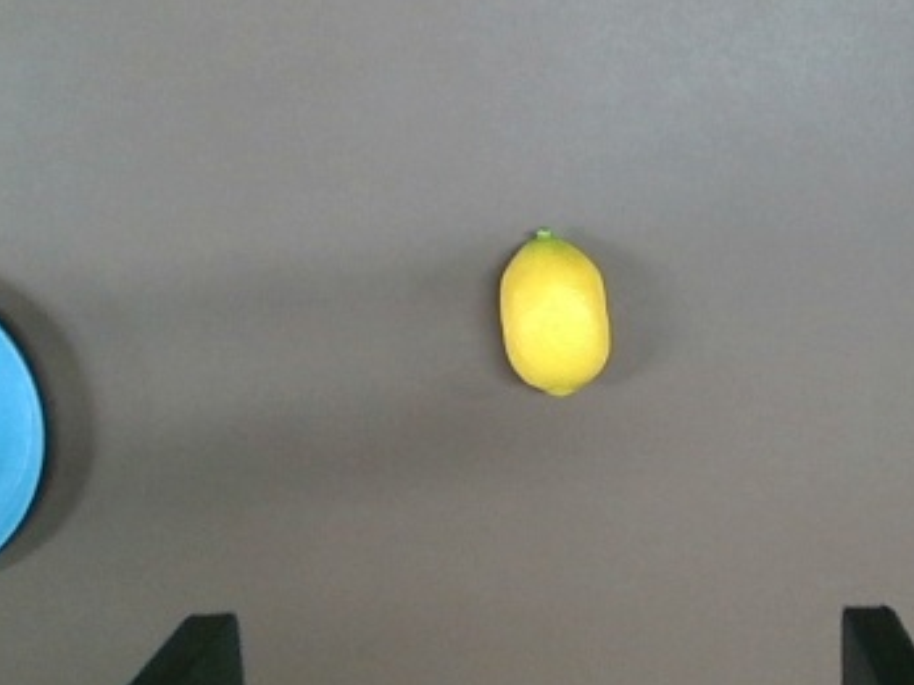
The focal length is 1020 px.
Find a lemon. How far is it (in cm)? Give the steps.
Pixel: (557, 328)
Opposite edges: (544, 229), (563, 394)
Apparent size = √((563 - 544)² + (394 - 229)²) = 166 px
Actual size ≈ 9.1 cm
Depth = focal length · actual size / apparent size = 1020 · 9.1 / 166 = 55.9 cm
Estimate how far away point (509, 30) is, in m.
0.58
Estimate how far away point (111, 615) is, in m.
0.62
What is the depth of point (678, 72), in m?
0.59
